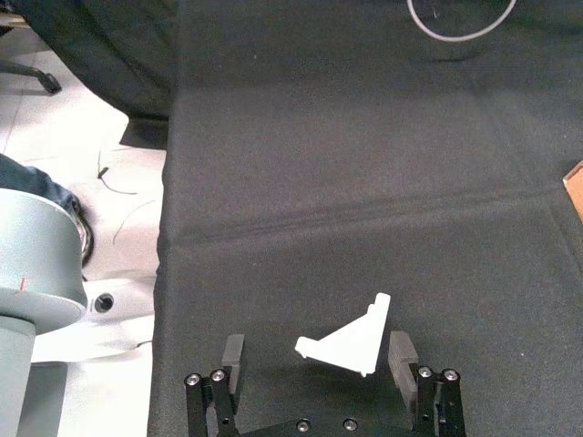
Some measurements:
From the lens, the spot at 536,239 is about 22.4 centimetres away.
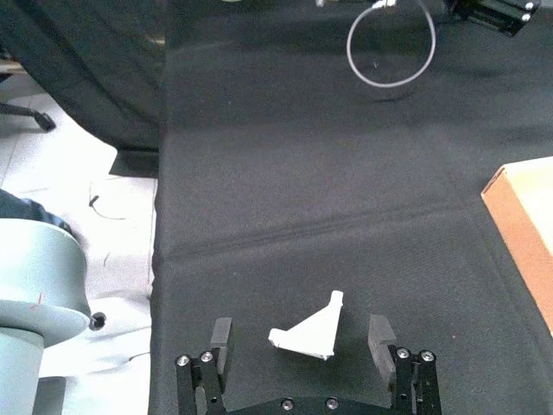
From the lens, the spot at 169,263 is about 27.3 centimetres away.
